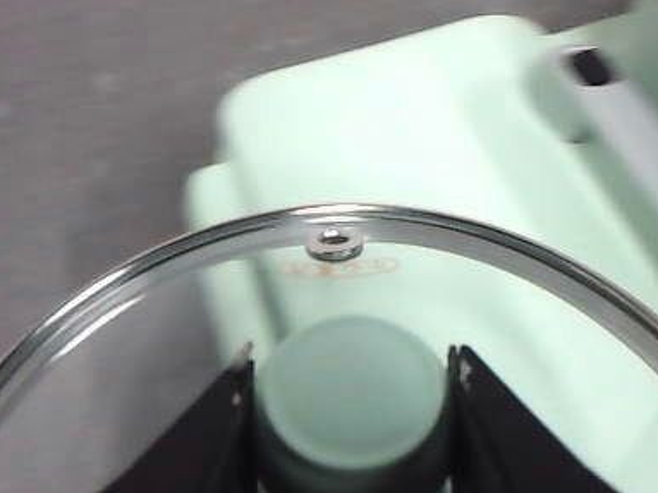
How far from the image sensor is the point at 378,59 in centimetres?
36.9

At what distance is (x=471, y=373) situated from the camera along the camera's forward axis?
0.108 m

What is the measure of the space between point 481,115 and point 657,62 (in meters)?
0.076

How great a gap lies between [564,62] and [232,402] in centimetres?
25.4

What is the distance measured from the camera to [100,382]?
6.42 inches

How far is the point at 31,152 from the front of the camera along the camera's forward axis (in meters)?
0.460

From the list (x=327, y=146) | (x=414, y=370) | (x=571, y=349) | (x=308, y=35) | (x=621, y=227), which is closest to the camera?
(x=414, y=370)

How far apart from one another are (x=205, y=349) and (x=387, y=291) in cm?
4.4

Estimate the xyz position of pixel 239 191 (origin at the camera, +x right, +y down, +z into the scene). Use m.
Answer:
(-0.039, -0.024, 0.337)

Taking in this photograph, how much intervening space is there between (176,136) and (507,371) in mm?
327

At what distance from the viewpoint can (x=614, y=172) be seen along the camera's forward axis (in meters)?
0.308

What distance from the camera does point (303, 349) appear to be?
114 millimetres

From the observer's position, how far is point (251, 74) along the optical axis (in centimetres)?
48.9

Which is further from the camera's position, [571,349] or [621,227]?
[621,227]

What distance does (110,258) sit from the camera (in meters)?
0.417

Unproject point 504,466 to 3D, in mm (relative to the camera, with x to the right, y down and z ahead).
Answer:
(19, 24, 85)

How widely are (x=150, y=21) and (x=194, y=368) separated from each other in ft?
1.339

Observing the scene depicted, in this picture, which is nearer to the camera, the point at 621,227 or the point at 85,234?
the point at 621,227

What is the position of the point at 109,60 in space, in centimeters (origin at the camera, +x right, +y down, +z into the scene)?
(-14.2, -12.0, 50.1)

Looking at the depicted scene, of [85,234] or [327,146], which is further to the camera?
[85,234]

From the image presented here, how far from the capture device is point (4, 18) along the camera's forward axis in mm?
527

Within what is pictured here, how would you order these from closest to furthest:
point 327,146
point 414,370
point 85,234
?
point 414,370 → point 327,146 → point 85,234
